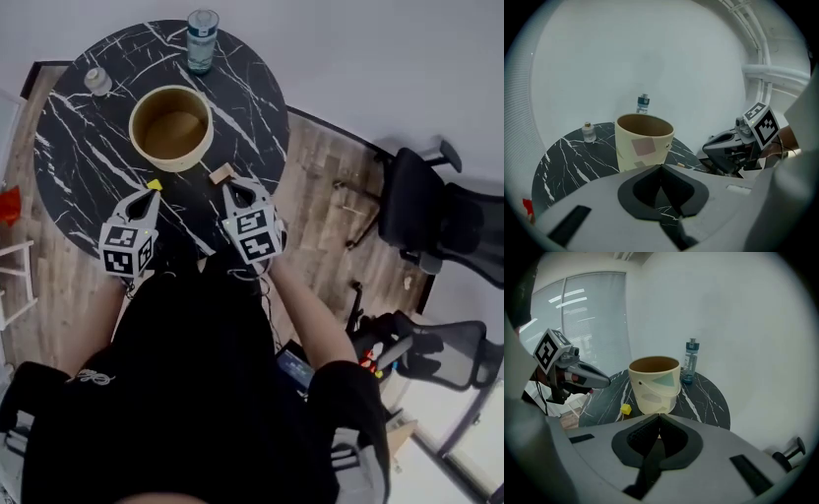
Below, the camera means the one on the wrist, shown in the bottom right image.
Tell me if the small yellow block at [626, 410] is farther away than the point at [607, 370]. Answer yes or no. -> no
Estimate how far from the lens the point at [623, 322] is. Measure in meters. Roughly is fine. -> approximately 1.06 m
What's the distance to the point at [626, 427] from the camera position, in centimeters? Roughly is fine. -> approximately 6 cm
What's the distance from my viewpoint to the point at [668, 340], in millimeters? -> approximately 823 mm
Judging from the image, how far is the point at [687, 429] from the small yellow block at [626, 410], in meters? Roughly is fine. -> approximately 0.26 m
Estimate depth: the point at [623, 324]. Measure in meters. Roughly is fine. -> approximately 1.08 m
